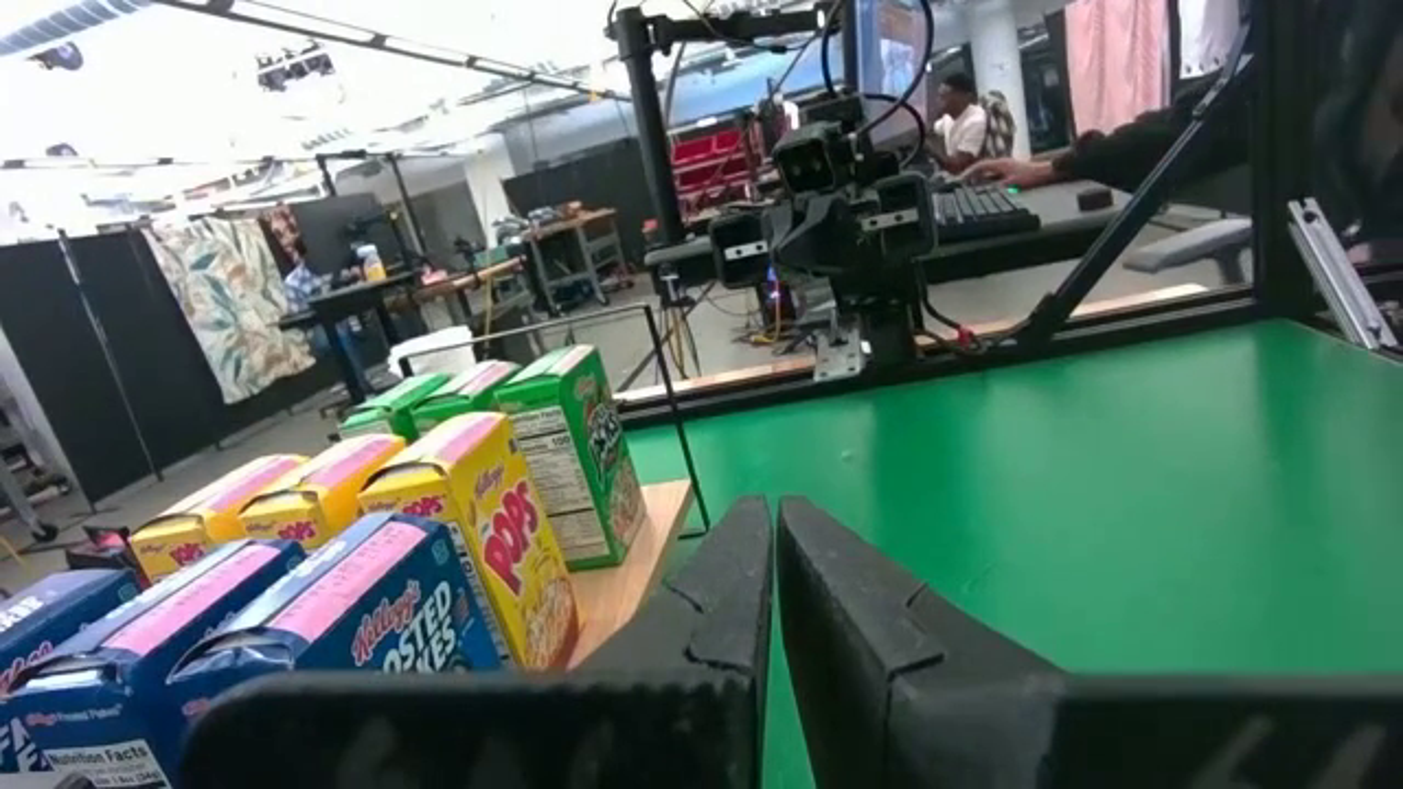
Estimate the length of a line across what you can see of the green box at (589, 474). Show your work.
Actual size: about 12.7 cm
Opposite edges: (539, 360), (624, 552)
Apparent size = sqrt((624 - 539)^2 + (552 - 360)^2) = 210 px
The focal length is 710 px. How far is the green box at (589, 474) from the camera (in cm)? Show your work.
Depth = focal length * actual size / apparent size = 710 * 12.7 / 210 = 42.9 cm
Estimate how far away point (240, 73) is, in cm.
473.2
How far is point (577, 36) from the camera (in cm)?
509.3
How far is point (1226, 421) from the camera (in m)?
0.500
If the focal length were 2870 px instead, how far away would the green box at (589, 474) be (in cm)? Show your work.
Depth = focal length * actual size / apparent size = 2870 * 12.7 / 210 = 173.6 cm
